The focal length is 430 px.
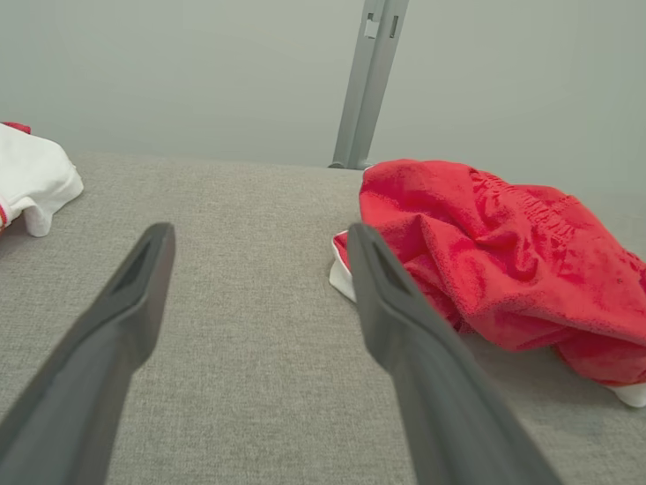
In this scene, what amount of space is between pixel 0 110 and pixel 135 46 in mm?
264

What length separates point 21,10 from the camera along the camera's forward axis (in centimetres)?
56.4

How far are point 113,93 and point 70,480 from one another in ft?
2.446

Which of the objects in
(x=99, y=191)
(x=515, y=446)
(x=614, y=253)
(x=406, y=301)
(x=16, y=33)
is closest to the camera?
(x=515, y=446)

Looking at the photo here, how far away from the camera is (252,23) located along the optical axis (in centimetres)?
65.7

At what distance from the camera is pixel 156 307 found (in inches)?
3.29

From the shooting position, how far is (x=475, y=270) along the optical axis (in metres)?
0.252

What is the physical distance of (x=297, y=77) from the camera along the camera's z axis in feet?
2.368

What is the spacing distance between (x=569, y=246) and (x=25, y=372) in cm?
29.8

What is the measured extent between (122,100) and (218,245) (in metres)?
0.511

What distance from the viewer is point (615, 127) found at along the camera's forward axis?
2.978 feet

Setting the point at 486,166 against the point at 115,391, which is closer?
the point at 115,391

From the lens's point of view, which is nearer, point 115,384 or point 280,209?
point 115,384

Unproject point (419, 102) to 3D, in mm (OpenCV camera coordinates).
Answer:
(173, -253, 803)

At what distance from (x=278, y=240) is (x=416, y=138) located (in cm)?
58.3

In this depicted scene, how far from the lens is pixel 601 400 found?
0.890 ft

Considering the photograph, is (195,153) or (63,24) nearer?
(63,24)

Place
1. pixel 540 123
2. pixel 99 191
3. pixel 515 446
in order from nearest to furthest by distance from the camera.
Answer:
pixel 515 446 < pixel 99 191 < pixel 540 123

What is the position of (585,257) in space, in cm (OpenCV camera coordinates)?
(13.7, 0.8, 25.1)

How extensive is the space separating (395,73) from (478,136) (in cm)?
21.5

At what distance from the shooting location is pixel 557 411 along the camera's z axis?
10.17 inches

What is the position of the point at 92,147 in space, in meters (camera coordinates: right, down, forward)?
(-0.412, -0.170, 0.709)

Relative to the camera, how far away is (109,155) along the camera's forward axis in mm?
423
